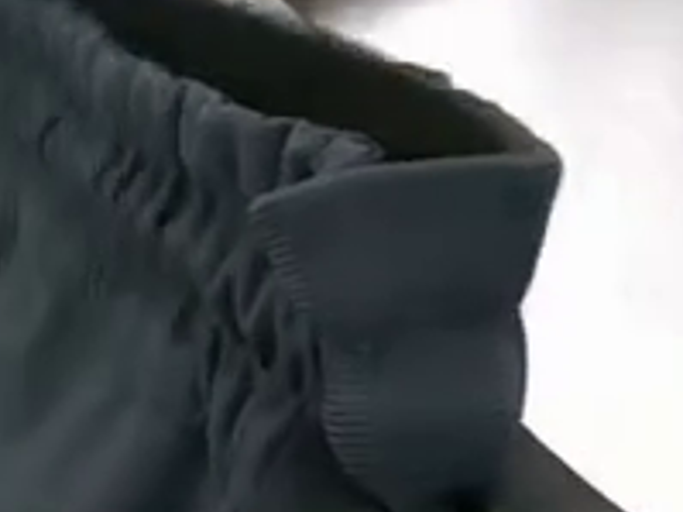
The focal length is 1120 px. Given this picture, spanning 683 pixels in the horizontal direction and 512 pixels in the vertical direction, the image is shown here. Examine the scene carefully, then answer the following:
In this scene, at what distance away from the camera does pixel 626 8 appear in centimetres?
79.3

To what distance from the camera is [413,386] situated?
0.290ft

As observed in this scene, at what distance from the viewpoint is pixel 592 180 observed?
69.3 centimetres

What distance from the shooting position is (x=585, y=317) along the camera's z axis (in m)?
0.627

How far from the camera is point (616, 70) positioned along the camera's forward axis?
756 mm

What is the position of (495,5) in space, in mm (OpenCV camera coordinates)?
(111, -182, 811)

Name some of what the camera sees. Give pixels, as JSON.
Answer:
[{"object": "gathered elastic waistband", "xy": [187, 190]}]

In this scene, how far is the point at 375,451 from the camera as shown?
0.085m

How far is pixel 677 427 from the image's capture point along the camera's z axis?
57.6 cm

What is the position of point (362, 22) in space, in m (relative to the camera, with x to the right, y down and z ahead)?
(0.014, -0.171, 0.816)

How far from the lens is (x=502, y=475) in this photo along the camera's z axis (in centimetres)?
8.3
